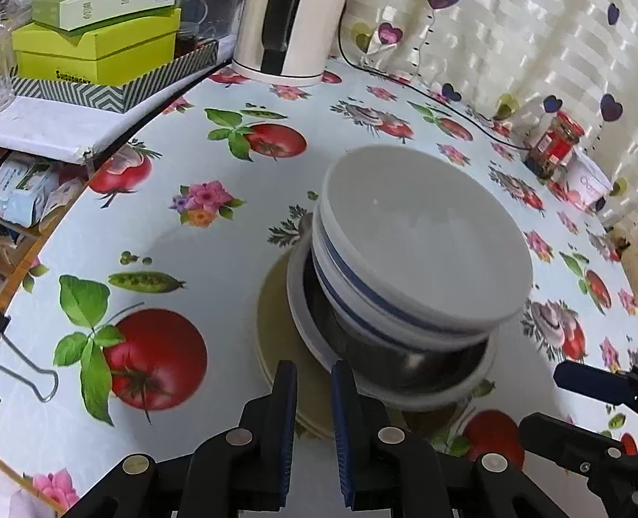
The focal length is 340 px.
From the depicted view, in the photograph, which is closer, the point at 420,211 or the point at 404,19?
the point at 420,211

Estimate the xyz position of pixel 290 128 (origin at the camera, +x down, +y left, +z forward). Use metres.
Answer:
(-0.149, 0.032, 0.363)

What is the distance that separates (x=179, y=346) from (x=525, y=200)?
0.492 metres

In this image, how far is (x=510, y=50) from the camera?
487 millimetres

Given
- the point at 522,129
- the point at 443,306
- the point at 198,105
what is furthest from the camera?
the point at 522,129

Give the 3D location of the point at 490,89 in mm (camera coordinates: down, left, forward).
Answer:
(-351, -348, 560)

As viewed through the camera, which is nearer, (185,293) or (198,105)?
(185,293)

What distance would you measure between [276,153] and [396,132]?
192 mm

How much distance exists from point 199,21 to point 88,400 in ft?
1.920

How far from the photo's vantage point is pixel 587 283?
36.5cm

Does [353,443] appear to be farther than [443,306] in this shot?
No

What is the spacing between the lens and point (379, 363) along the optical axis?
0.501 ft

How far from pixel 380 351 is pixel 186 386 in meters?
0.113

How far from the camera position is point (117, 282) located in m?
0.201

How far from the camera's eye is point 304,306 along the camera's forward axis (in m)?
0.156

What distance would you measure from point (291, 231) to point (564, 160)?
2.005 ft

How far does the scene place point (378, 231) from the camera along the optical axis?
13.1 centimetres

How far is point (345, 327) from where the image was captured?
151 mm

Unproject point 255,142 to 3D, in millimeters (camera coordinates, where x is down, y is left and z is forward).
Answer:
(-122, 65, 331)

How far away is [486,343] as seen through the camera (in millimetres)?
171

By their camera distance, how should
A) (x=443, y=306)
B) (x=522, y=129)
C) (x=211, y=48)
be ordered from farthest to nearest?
(x=522, y=129) → (x=211, y=48) → (x=443, y=306)

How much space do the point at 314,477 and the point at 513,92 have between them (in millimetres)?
731

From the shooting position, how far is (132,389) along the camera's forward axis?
0.163 metres
